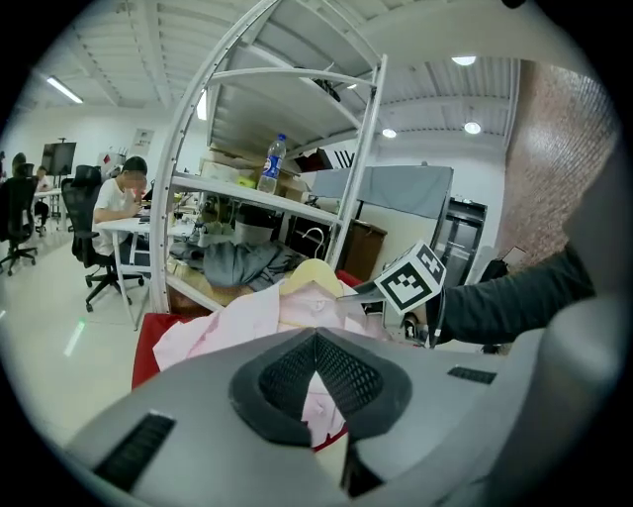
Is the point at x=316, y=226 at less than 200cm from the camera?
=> Yes
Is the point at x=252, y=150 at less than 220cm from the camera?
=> Yes
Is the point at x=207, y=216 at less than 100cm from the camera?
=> No
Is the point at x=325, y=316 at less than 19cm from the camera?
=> No
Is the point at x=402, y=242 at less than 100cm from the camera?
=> No
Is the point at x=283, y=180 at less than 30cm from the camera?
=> No
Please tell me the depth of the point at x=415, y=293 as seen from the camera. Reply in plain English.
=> The photo places the point at x=415, y=293 at a depth of 15.8cm.
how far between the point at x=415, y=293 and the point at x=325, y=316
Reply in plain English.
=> The actual distance between the point at x=415, y=293 and the point at x=325, y=316 is close to 18.1cm.
